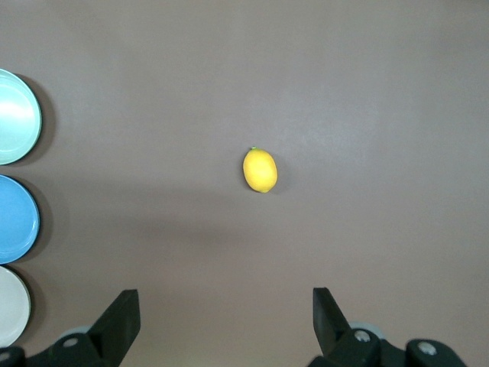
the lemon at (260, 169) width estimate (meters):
0.066
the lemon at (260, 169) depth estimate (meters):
0.569
